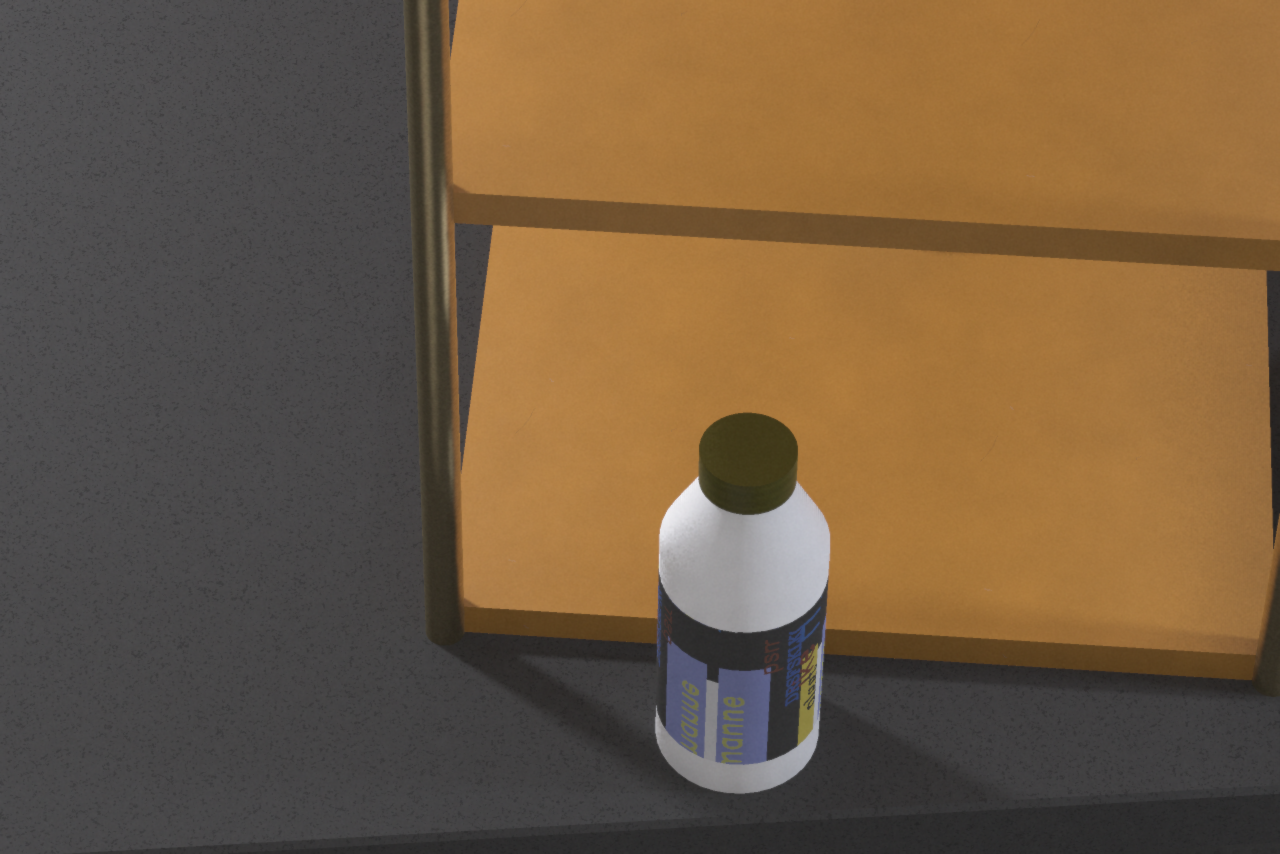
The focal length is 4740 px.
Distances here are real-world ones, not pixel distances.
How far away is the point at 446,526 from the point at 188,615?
10.6 cm

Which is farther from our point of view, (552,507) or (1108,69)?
(552,507)

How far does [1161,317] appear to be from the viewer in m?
1.639

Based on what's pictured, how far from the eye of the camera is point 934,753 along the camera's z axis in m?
1.527

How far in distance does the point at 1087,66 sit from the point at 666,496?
229mm

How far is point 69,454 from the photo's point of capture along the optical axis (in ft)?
5.277

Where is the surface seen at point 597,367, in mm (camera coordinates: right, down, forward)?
(-15, -20, 1620)

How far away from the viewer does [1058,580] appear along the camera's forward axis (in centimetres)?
155.9

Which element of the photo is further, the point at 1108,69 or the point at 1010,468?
the point at 1010,468

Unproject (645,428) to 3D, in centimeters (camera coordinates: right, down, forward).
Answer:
(0.2, 0.1, 160.2)

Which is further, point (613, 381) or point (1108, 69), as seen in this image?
point (613, 381)

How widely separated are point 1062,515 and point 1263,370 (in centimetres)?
9.8

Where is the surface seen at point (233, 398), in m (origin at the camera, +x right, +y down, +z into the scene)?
(-0.139, -0.010, 1.627)

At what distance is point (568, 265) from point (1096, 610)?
0.233 m

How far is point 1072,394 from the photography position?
161.4cm

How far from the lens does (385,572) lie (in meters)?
1.575

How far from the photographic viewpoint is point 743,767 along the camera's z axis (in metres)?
1.505

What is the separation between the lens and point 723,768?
4.941 feet

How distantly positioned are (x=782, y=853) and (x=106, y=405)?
0.288 meters

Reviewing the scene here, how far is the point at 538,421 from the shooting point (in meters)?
1.604

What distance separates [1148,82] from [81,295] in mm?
416
